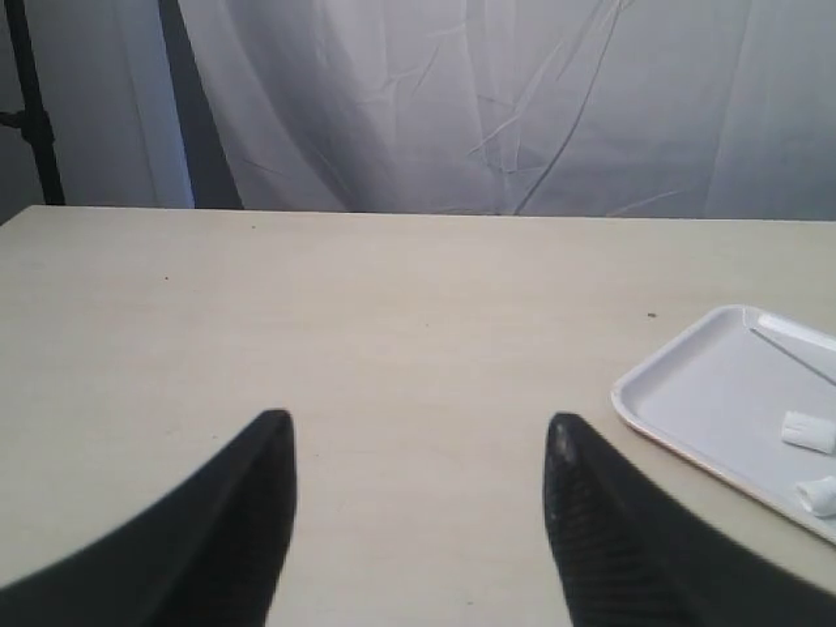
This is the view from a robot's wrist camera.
Query: Is the tray at (x=712, y=397) sitting left or right of the fingertips?
Result: right
Query: Question for the scene: gripper goes 23 inches ahead in its facing direction — is the tray at (x=712, y=397) still beyond it?
Result: no
